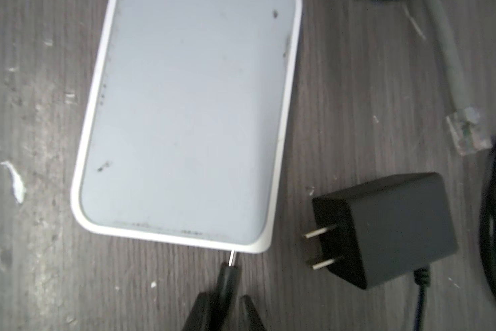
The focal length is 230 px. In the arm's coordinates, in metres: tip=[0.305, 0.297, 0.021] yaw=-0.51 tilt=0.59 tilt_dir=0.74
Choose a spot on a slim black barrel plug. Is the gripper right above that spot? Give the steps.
Slim black barrel plug: pixel (228, 276)
Going straight down, the gripper lands at: (220, 301)
Gap right in the picture ~ 0.004 m
Gap up in the picture ~ 0.010 m
Picture right, in the arm's axes = (cos(yaw), sin(yaw)) = (cos(-0.51), sin(-0.51)) = (0.873, -0.488)
Picture up, in the arm's axes = (-sin(yaw), cos(yaw)) = (0.488, 0.873)
Move = gap right * picture right + gap up * picture up = 0.004 * (0.873, -0.488) + 0.010 * (0.488, 0.873) = (0.008, 0.007) m
Goal = tip + move = (0.305, 0.297) + (0.008, 0.007) = (0.313, 0.304) m
Length of the move = sqrt(0.008**2 + 0.007**2) = 0.011 m
Lined up (within 0.02 m)? 0.011 < 0.02, so yes
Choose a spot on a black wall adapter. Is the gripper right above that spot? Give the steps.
Black wall adapter: pixel (397, 224)
Going straight down, the gripper lands at: (220, 301)
Gap right in the picture ~ 0.068 m
Gap up in the picture ~ 0.031 m
Picture right, in the arm's axes = (cos(yaw), sin(yaw)) = (cos(-0.51), sin(-0.51)) = (0.873, -0.488)
Picture up, in the arm's axes = (-sin(yaw), cos(yaw)) = (0.488, 0.873)
Move = gap right * picture right + gap up * picture up = 0.068 * (0.873, -0.488) + 0.031 * (0.488, 0.873) = (0.074, -0.006) m
Goal = tip + move = (0.305, 0.297) + (0.074, -0.006) = (0.379, 0.291) m
Length of the move = sqrt(0.074**2 + (-0.006)**2) = 0.074 m
Lined up (within 0.02 m)? 0.074 >= 0.02, so no
